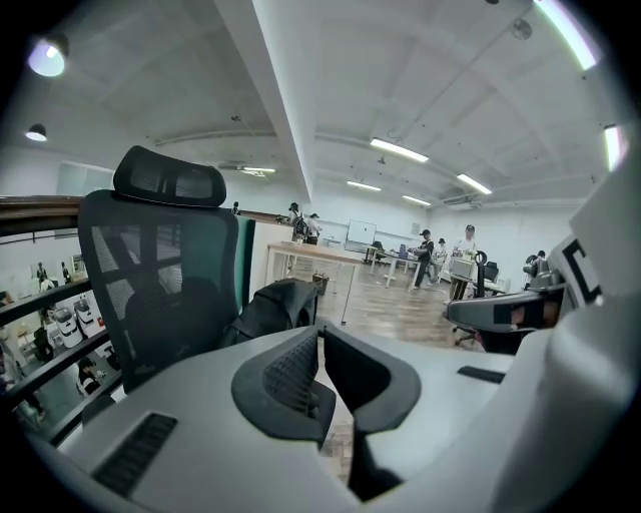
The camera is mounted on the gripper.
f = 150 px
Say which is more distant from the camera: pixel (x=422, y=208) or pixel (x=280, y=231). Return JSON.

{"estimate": "pixel (x=422, y=208)"}

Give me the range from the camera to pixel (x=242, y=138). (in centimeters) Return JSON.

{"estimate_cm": 330}

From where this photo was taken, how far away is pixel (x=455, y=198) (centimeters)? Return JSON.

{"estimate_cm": 393}

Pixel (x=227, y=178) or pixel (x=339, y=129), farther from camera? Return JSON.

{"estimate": "pixel (x=227, y=178)"}

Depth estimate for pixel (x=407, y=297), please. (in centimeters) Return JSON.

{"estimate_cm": 280}

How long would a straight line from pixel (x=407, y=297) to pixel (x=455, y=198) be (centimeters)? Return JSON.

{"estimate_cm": 411}

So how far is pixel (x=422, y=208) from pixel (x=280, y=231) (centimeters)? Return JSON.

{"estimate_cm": 563}

